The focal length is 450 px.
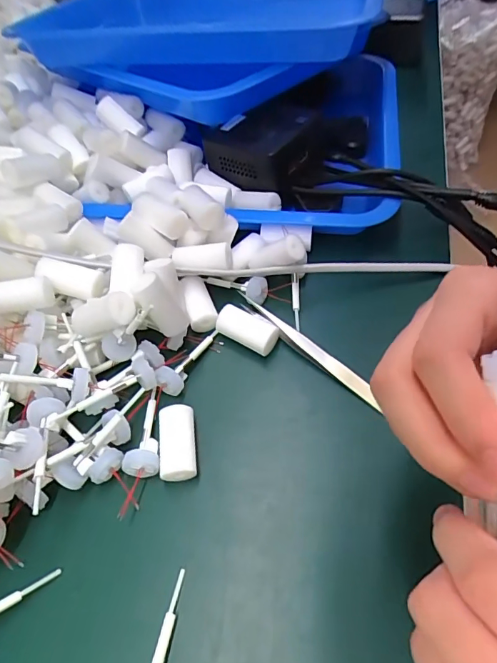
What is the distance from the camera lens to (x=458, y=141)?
156.0cm

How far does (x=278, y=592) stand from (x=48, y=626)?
11.7 centimetres

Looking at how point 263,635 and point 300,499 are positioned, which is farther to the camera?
point 300,499

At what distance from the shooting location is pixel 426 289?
333 millimetres

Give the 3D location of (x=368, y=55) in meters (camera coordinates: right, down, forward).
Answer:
(0.123, -0.283, 0.457)

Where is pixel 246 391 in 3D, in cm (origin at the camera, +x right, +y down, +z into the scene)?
(-0.1, 3.9, 29.2)

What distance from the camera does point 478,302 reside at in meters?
0.154

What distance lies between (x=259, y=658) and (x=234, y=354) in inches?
6.68

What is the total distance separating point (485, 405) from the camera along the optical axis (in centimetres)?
12.8

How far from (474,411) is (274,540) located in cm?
15.0

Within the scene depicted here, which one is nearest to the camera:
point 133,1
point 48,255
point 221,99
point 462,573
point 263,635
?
point 462,573

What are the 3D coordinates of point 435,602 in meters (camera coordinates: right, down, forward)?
(0.052, 0.075, 0.124)

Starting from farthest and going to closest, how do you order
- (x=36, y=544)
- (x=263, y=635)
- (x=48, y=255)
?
(x=48, y=255), (x=36, y=544), (x=263, y=635)

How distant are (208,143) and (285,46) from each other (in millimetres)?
92

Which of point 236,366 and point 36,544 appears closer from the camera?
point 36,544

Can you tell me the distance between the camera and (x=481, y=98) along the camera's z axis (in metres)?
1.521

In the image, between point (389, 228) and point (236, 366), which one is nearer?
point (236, 366)

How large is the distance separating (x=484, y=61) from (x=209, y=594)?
174.1 centimetres

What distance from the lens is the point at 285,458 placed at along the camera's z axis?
26.3 cm

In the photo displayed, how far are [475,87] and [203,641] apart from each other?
1751 millimetres

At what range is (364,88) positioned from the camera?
1.549 ft

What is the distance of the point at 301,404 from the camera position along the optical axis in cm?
28.3

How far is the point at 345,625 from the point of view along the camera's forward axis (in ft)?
0.708
